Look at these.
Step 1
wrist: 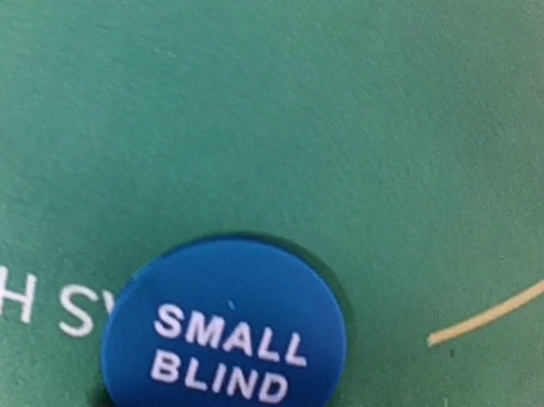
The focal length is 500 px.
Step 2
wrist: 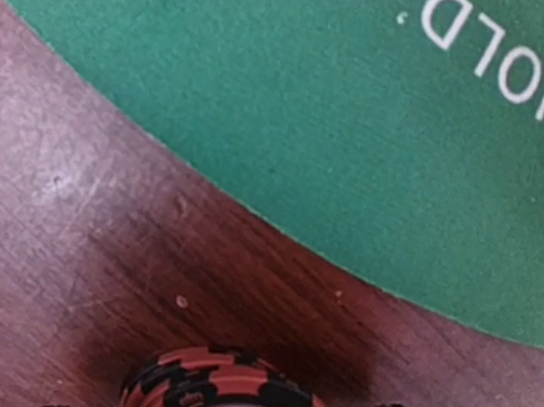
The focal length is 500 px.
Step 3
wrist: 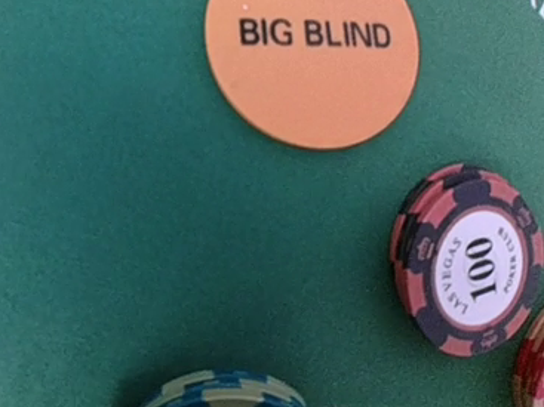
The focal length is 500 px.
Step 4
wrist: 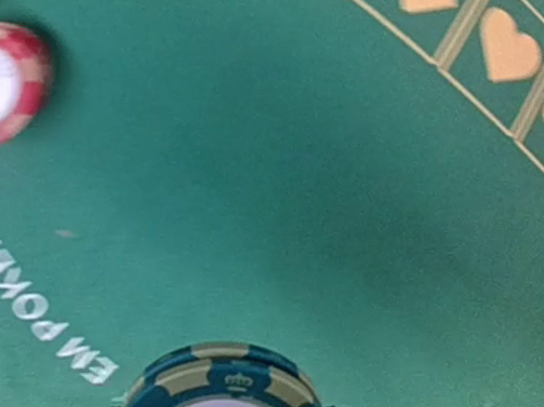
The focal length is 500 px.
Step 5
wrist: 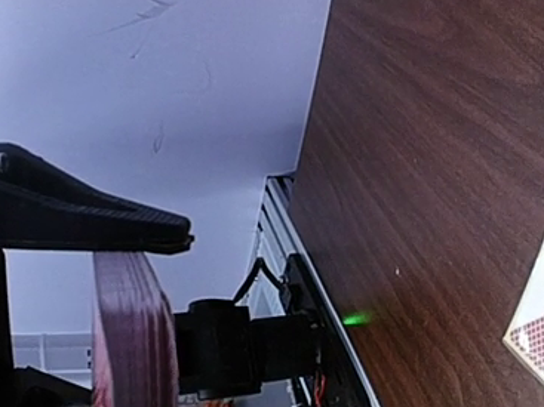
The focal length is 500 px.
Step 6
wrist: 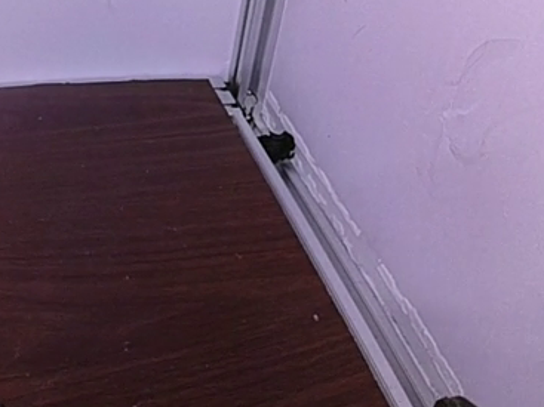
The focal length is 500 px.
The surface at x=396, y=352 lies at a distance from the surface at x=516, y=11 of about 20.0 centimetres.
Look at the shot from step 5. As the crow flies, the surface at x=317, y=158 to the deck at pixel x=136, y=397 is 41.2 centimetres.
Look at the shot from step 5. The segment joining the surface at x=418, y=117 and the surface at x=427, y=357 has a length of 16.2 centimetres.
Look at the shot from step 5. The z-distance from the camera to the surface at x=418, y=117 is 32.7 centimetres.
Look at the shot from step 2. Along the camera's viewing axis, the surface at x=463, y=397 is 10.9 centimetres out.
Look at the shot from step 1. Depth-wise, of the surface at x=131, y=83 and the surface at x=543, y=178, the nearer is the surface at x=131, y=83.
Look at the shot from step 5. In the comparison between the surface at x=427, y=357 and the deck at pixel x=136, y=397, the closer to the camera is the deck at pixel x=136, y=397.
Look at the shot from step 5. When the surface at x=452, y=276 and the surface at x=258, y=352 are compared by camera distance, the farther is the surface at x=258, y=352.
